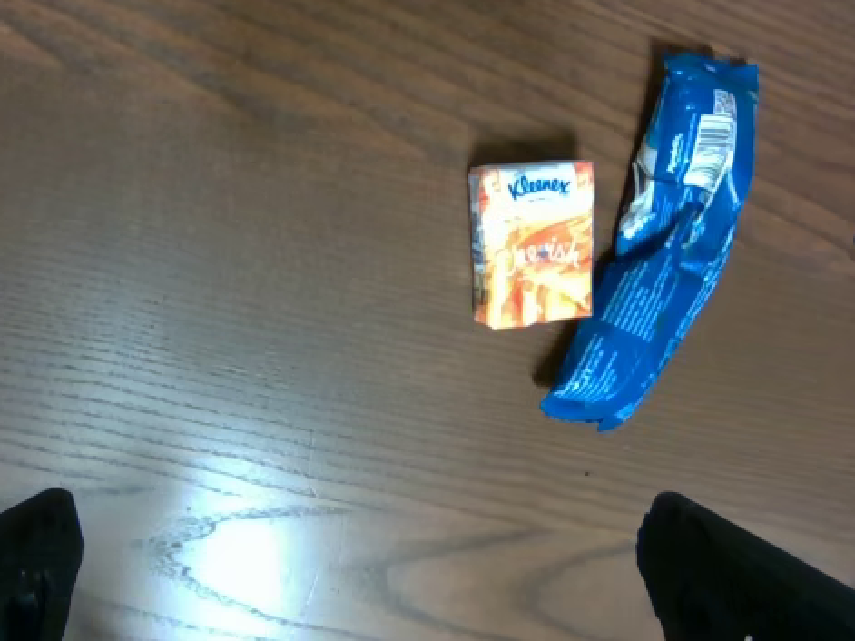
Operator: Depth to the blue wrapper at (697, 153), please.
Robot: ~0.272 m
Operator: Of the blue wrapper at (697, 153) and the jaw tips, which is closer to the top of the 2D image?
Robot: the blue wrapper at (697, 153)
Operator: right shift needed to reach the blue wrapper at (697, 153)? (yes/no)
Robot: yes
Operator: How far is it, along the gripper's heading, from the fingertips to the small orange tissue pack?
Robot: ~0.186 m
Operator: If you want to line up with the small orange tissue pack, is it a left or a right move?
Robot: right
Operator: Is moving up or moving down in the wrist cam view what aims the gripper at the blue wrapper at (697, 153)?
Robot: up
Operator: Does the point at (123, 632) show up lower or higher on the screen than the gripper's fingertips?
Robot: lower
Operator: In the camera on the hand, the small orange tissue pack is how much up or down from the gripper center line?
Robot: up by 0.004 m
